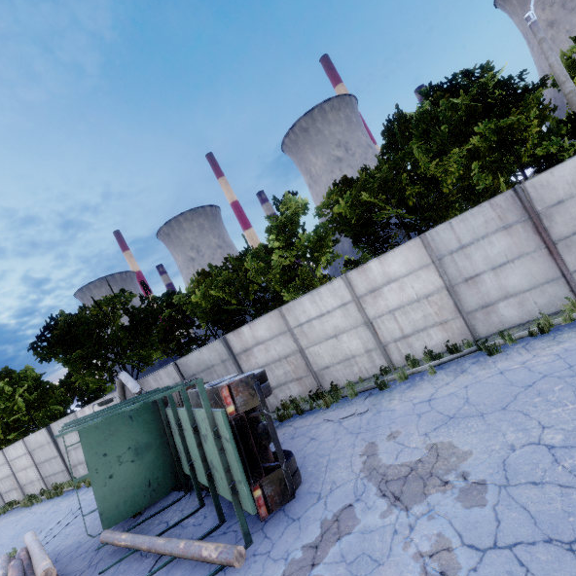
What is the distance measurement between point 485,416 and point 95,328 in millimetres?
19663

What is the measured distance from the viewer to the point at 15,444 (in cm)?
1986

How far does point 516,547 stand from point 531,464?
1.43m

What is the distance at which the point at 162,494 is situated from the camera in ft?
32.2

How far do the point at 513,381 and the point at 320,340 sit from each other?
19.4ft

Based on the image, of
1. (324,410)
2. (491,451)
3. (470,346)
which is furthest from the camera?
(324,410)

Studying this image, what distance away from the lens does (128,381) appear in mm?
14295

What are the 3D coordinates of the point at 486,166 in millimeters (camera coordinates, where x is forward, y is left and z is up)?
(11395, -7150, 4348)

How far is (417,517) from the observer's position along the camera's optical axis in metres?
4.83

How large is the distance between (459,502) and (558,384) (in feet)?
10.9

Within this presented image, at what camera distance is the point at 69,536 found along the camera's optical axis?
1083 centimetres

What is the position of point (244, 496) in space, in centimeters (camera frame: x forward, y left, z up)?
(591, 84, -402)

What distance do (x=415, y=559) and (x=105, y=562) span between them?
833cm

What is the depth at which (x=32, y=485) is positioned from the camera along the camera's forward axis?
19909mm

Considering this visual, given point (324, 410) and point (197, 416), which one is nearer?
point (197, 416)

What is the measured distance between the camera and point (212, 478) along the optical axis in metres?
7.26

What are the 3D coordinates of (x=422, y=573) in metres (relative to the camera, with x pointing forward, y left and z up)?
(4.00, -1.74, -3.70)

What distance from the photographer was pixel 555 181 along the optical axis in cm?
855

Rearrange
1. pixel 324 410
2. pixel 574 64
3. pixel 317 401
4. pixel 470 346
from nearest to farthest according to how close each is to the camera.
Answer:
1. pixel 470 346
2. pixel 324 410
3. pixel 317 401
4. pixel 574 64

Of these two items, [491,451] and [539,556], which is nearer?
[539,556]

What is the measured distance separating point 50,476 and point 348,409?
20.8 meters

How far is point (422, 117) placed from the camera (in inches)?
556

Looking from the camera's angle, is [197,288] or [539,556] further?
[197,288]
